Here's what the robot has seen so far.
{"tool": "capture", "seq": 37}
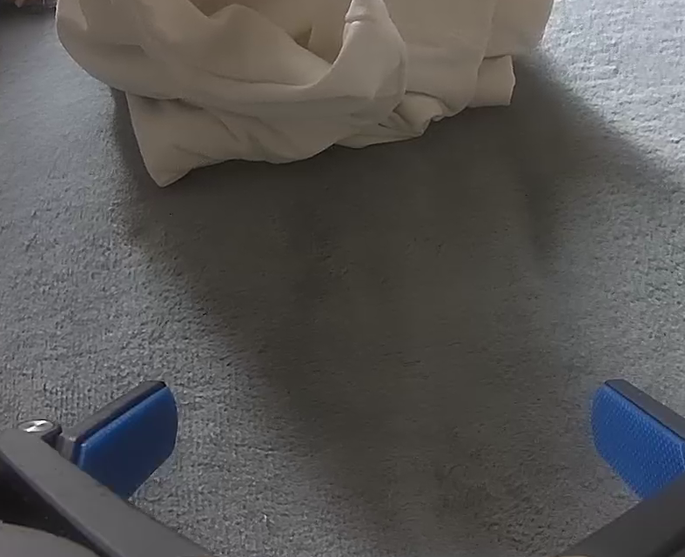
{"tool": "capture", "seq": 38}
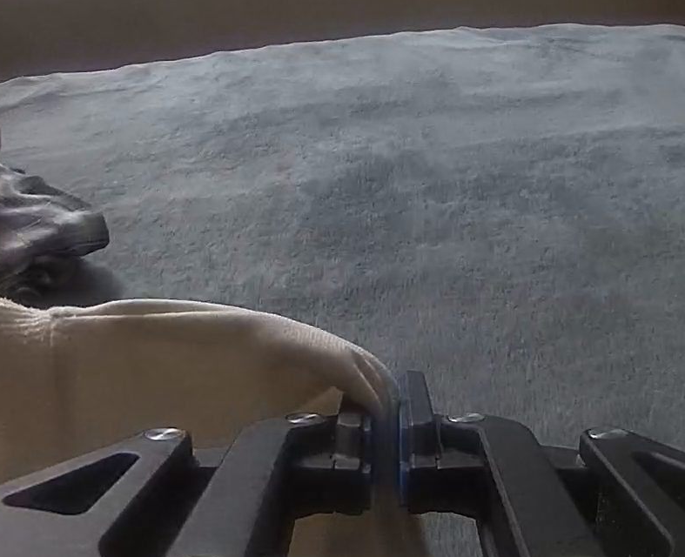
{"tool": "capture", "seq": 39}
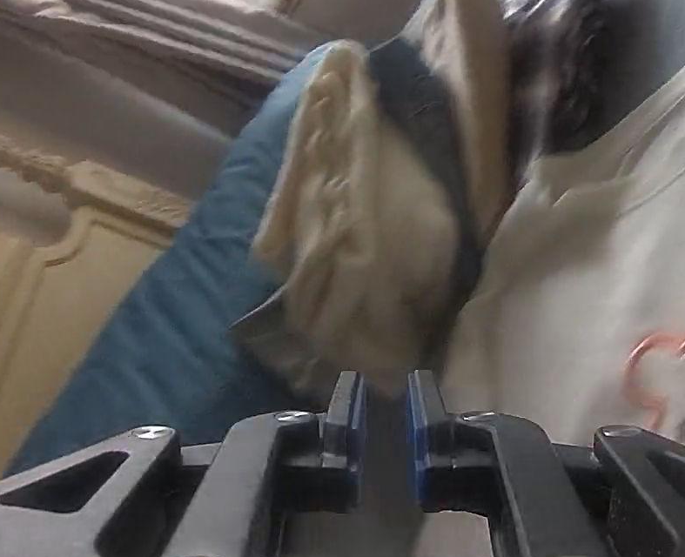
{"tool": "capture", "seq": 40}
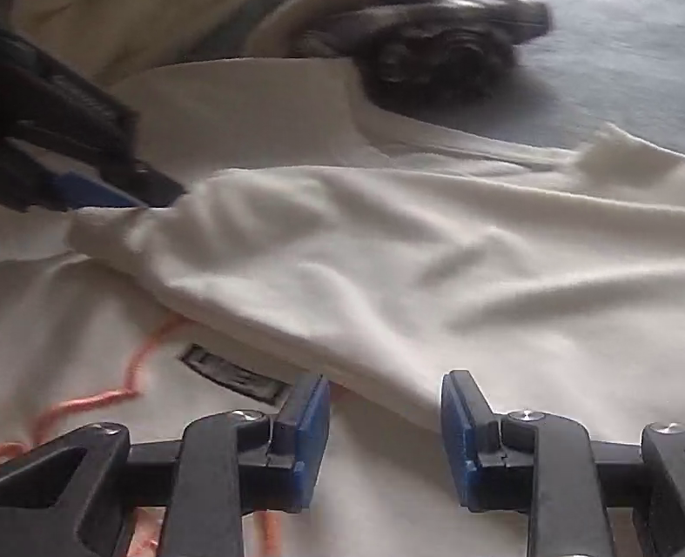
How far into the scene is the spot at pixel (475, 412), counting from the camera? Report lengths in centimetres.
around 10.5 centimeters
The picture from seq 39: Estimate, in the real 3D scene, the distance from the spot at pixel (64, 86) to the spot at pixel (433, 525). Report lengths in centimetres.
around 171.5 centimeters
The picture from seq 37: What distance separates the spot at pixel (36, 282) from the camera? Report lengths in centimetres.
around 29.5 centimeters
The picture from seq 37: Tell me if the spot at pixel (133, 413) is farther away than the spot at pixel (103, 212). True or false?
false
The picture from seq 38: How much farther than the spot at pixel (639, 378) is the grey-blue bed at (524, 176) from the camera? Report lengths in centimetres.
around 17.0 centimeters
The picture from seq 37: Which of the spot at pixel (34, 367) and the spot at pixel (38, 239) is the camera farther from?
the spot at pixel (38, 239)
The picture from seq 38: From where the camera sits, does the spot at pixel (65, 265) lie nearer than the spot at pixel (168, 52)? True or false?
true
